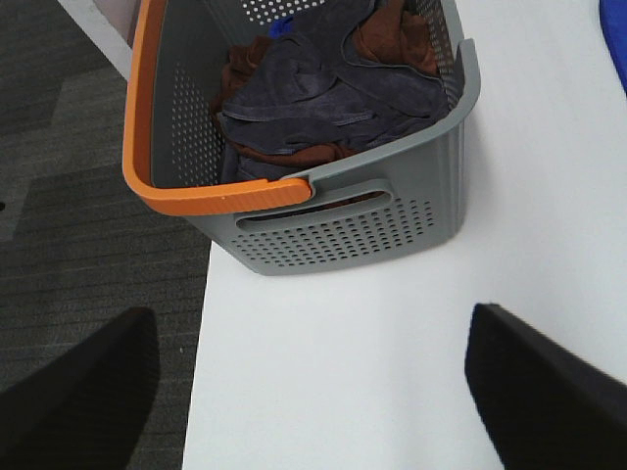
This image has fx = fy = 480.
[INFO] more distant: point [41, 139] or point [450, 346]: Point [41, 139].
[INFO] point [62, 301] camera distance: 148.8cm.
[INFO] camera-to-grey perforated basket at [343, 225] distance: 38.6cm.
[INFO] point [333, 265] depth from viewpoint: 46.4cm.
[INFO] spatial distance point [403, 112] to the grey perforated basket at [343, 225]: 18.1cm.
[INFO] larger camera distance point [403, 112] or point [479, 431]: Point [403, 112].
